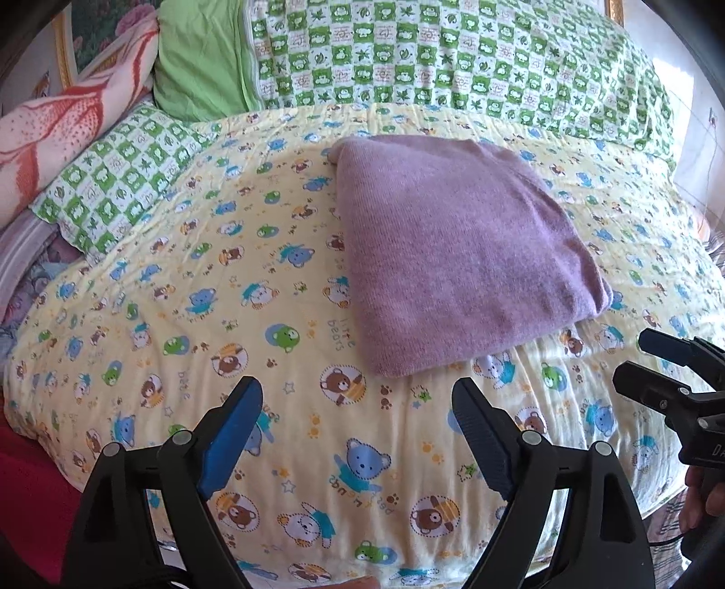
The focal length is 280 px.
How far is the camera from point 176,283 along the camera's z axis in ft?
0.782

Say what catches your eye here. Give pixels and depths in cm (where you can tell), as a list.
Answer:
- folded purple knit garment [458,254]: 17.7 cm
- yellow bear-print bedsheet [190,281]: 23.9 cm
- red-and-cream blanket [59,123]
- green pillow [200,59]
- checked pillow [118,177]
- green checked quilt [453,59]

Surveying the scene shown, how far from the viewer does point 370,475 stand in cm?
13.6

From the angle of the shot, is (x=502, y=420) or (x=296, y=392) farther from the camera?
(x=296, y=392)

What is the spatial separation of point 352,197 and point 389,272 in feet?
0.241

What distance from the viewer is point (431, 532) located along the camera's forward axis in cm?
11.5

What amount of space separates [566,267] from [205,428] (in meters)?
0.238

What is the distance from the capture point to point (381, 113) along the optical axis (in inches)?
15.63

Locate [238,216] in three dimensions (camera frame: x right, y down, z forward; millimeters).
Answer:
(-138, -102, 294)

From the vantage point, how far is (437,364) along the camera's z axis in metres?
0.153

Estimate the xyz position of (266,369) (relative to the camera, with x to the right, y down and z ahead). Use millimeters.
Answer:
(-61, 43, 179)

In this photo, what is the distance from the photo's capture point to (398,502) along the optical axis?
12.7cm

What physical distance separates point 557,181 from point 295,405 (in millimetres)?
422

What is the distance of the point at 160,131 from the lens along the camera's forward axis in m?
0.326

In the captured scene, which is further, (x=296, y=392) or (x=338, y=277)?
(x=338, y=277)

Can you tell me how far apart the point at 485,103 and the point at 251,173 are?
0.440 metres

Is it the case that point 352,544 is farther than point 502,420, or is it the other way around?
point 352,544

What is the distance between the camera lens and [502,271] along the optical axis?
17.2 centimetres
